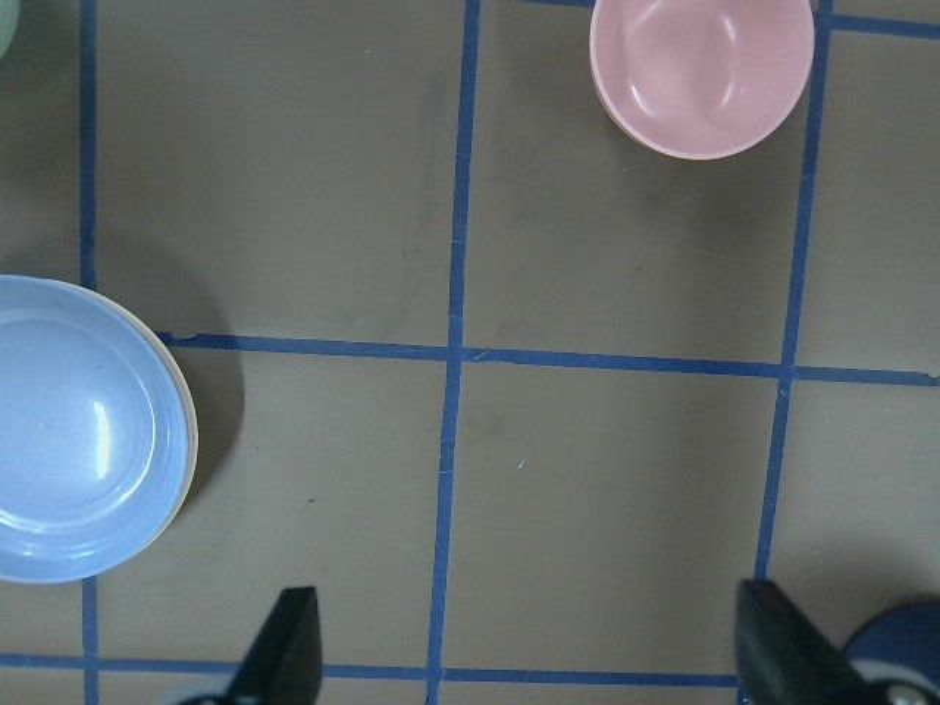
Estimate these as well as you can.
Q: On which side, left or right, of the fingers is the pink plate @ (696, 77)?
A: Right
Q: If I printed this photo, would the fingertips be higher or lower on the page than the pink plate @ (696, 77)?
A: Lower
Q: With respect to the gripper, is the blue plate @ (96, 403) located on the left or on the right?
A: Left
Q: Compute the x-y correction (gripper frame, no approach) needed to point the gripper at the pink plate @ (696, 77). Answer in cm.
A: Right: 13.1cm; up: 20.8cm
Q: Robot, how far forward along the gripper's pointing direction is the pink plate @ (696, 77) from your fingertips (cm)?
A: Around 30.8cm
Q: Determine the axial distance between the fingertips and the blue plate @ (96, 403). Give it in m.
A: Around 0.283m
